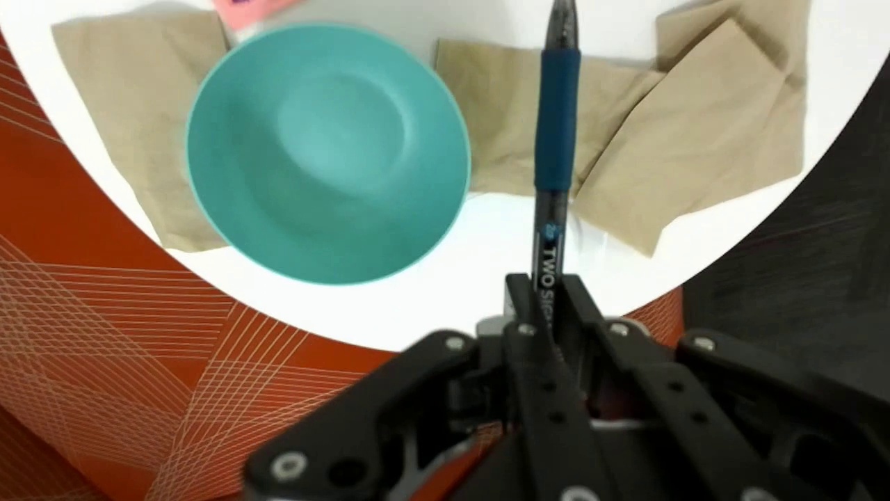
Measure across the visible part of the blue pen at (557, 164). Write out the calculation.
Physical span ≈ 1.1 cm
Edges: (535, 163), (572, 166)
Span in pixels = √((572 - 535)² + (166 - 163)²) = 37 px
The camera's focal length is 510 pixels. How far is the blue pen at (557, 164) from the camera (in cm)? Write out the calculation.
Depth = focal length · physical span / span in pixels = 510 · 1.1 / 37 = 15.2 cm
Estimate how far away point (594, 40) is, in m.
0.345
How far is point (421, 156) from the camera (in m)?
0.358
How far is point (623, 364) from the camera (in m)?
0.111
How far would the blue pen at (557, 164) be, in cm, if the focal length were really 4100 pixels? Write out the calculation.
Depth = focal length · physical span / span in pixels = 4100 · 1.1 / 37 = 121.9 cm
